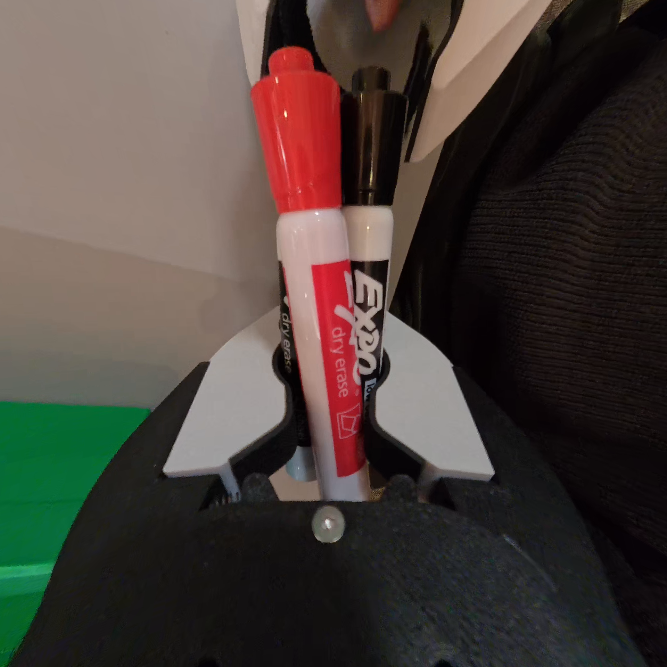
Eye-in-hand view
What's the range from the camera to the black-capped marker at (371, 144) in cm? Use a full sentence.
The camera sees the black-capped marker at (371, 144) at a depth of 6.6 centimeters.
depth of the red-capped marker at (299, 144)
Use cm. Use a full sentence.
The red-capped marker at (299, 144) is at a depth of 5.7 centimeters.
Which one is closer up, point (89, 474) or point (9, 322)? Use a full sentence.
Of point (89, 474) and point (9, 322), the one in front from the camera's view is point (89, 474).
How far does the camera sit from the green bin at (54, 469) in cm? Use a full sentence.
The green bin at (54, 469) is at a depth of 10.9 centimeters.
Tell me the distance between the camera and point (122, 346). Use cm. Use a full sentence.
Point (122, 346) is at a depth of 15.9 centimeters.
At what distance from the camera does point (157, 467) appear in cm? Use a full sentence.
The camera is separated from point (157, 467) by 6.3 centimeters.
Let me know the depth of point (23, 230). Use cm. Use a full sentence.
Point (23, 230) lies at roughly 13.2 centimeters from the camera.
Work out which of point (333, 37) and point (610, 213) is closer to the camera. Use a full sentence.
From the camera's viewpoint, the closer of point (333, 37) and point (610, 213) is point (333, 37).
